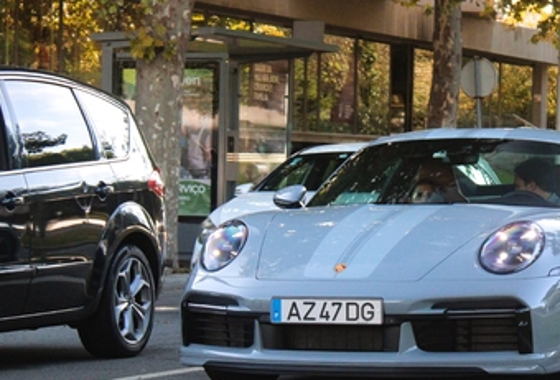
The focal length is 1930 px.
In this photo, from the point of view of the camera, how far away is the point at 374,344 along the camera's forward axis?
357 inches

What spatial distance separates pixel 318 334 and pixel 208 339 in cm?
63

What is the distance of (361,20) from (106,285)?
30.7 meters

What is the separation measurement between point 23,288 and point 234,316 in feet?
6.43

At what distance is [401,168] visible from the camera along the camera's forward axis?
1046 cm

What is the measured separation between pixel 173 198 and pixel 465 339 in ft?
50.5

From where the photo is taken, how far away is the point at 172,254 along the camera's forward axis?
947 inches

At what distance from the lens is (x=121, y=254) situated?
1191cm

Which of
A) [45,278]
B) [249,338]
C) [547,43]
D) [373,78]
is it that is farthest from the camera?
[547,43]

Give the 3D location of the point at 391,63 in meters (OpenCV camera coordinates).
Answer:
(2.65, -3.02, 45.95)

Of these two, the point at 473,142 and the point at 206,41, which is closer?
the point at 473,142

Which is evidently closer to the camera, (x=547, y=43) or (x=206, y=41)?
(x=206, y=41)

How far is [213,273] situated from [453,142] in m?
1.83

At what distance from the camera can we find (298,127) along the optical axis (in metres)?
41.4

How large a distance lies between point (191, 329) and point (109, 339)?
2356 mm

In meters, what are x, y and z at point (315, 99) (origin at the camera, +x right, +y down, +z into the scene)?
(0.77, -1.98, 42.20)

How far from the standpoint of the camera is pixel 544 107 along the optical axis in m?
56.3

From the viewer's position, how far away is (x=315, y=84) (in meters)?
42.2

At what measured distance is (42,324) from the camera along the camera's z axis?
11.1 metres

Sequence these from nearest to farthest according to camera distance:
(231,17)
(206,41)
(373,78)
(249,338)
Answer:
(249,338)
(206,41)
(231,17)
(373,78)

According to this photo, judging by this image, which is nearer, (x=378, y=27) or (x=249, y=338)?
(x=249, y=338)

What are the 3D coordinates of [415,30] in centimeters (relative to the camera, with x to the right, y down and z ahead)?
(319, -376, 4530)

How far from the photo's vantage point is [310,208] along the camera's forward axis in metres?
10.3
